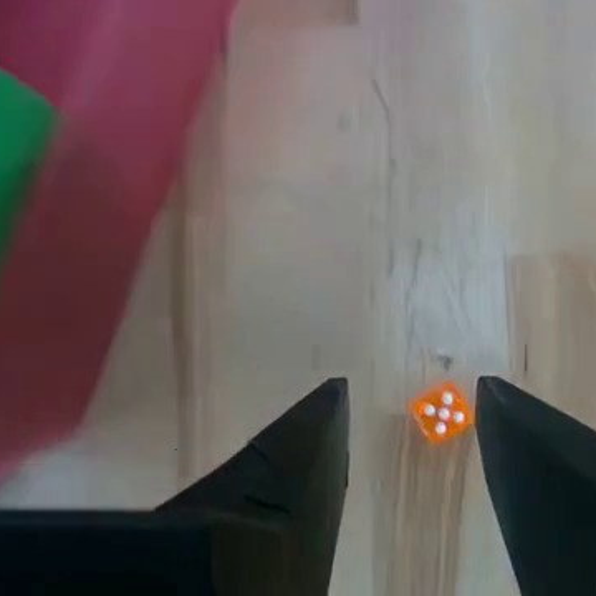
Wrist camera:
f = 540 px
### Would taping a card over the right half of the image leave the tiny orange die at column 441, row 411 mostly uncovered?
no

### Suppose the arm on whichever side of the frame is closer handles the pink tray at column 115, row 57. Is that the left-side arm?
yes

